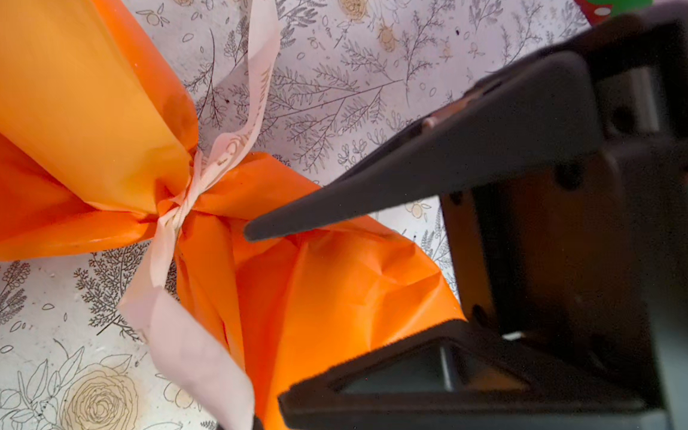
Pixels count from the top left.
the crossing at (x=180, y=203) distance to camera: 16.5 cm
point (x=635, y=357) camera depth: 10.5 cm
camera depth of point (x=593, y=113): 9.7 cm
